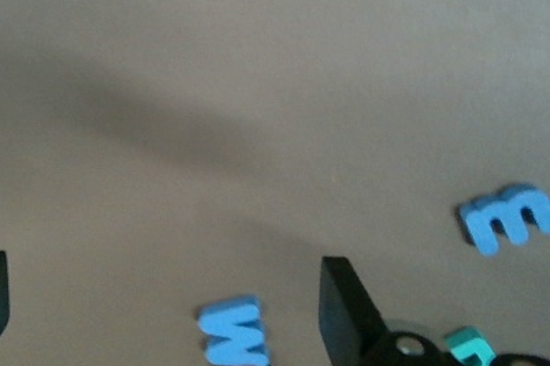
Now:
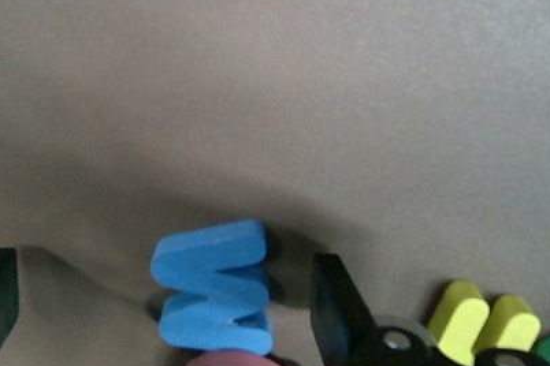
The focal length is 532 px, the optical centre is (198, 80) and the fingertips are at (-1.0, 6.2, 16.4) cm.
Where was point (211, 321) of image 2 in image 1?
[234, 351]
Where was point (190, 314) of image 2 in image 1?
[223, 348]
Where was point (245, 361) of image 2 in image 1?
out of view
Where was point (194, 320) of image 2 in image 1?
[226, 351]
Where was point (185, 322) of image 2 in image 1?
[220, 353]
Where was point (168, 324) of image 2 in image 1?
[211, 354]
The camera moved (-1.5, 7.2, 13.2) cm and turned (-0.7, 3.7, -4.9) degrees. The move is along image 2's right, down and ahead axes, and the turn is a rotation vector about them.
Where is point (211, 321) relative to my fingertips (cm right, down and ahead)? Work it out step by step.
In image 1: (234, 351)
Lens distortion: small
Without the rotation = (234, 351) rotated by (0.7, -3.7, 4.9) degrees = (177, 343)
Disparity in x = 177 - 211 = -34 px
Pixels from centre = 177 - 198 = -21 px
Depth = (focal length * move right - pixels from centre * move ahead) / disparity = (532 * (-1.5) - (-21) * 13.2) / (-34) = (-798 - (-277.2)) / (-34) = -520.8 / (-34) = 15.3 cm
Right of the camera = (x - centre x) * depth / focal length = (211 - 198) * 15.3 / 532 = 0.4 cm
Down from the camera = (y - centre y) * depth / focal length = (321 - 80) * 15.3 / 532 = 6.9 cm
From the fingertips = (right, down, depth) - fingertips = (0.4, 6.9, 15.3) - (-1.0, 6.2, 16.4) = (1.4, 0.7, -1.1) cm
Between the fingers? yes
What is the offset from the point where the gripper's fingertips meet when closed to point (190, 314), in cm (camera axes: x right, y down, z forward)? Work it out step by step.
In image 1: (223, 348)
Lens distortion: small
Without the rotation = (223, 348) rotated by (0.7, -3.7, 4.9) degrees = (166, 340)
Disparity in y = 340 - 314 = 26 px
Pixels from centre = 340 - 80 = 260 px
Depth = (focal length * move down - pixels from centre * move ahead) / disparity = (532 * 7.2 - 260 * 13.2) / 26 = (3830.4 - 3432) / 26 = 398.4 / 26 = 15.3 cm
Right of the camera = (x - centre x) * depth / focal length = (190 - 198) * 15.3 / 532 = -0.2 cm
Down from the camera = (y - centre y) * depth / focal length = (314 - 80) * 15.3 / 532 = 6.7 cm
From the fingertips = (right, down, depth) - fingertips = (-0.2, 6.7, 15.3) - (-1.0, 6.2, 16.4) = (0.8, 0.5, -1.1) cm
Between the fingers? yes
